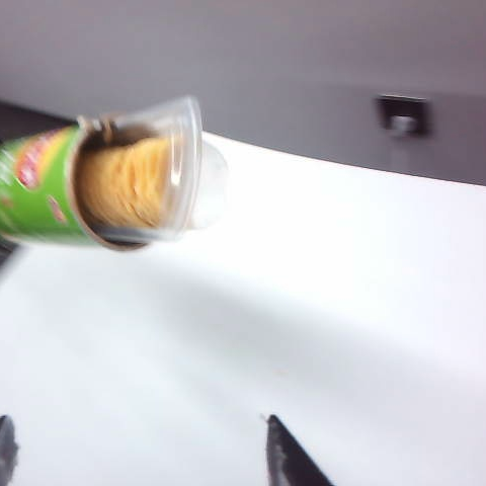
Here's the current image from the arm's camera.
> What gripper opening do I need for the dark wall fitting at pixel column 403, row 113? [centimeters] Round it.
About 10 cm across.
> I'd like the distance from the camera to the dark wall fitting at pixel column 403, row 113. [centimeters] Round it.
Roughly 87 cm.
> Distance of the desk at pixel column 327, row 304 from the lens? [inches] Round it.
I'd estimate 15 in.
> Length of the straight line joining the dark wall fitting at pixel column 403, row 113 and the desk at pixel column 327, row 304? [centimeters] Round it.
They're about 63 cm apart.
